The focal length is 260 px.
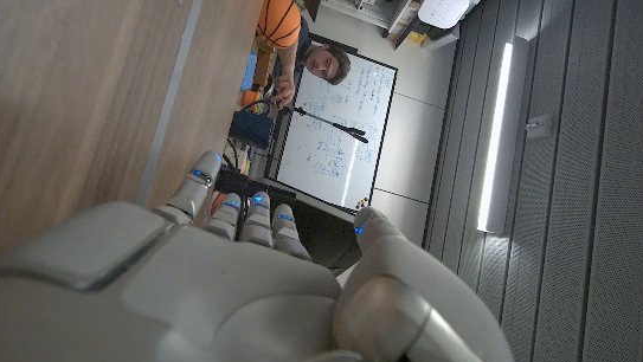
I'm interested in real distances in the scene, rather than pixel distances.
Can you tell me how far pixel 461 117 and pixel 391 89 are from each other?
65.9 centimetres

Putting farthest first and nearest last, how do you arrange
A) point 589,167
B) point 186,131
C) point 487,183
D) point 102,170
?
point 487,183 → point 589,167 → point 186,131 → point 102,170

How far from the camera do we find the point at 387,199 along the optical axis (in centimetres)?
240.2

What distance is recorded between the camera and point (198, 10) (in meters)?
0.256

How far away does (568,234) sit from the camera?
1.340 metres

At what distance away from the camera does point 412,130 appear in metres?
2.482

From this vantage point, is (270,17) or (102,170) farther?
(270,17)

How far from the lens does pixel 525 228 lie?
1.555 meters

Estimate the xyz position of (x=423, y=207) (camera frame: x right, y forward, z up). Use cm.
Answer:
(92.8, 244.6, -22.6)

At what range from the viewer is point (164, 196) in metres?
0.281

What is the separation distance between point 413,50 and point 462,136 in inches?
35.98

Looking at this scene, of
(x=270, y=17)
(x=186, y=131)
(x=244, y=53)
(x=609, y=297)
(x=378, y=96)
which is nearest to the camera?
(x=186, y=131)

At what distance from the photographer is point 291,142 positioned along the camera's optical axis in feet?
6.664

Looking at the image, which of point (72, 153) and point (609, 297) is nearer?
point (72, 153)

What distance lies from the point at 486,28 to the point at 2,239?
289.8 centimetres

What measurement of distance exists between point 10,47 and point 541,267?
1.896 m

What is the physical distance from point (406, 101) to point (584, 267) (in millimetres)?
1683

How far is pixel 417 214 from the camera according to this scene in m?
2.434

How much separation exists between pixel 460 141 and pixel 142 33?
245.4cm

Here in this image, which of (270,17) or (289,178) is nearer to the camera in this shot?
(270,17)

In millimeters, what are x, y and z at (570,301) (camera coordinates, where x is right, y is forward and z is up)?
(1157, 1274, -519)

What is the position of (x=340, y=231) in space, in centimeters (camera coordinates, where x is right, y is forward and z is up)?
(5.2, 73.8, -13.1)

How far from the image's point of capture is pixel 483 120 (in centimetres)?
205.6
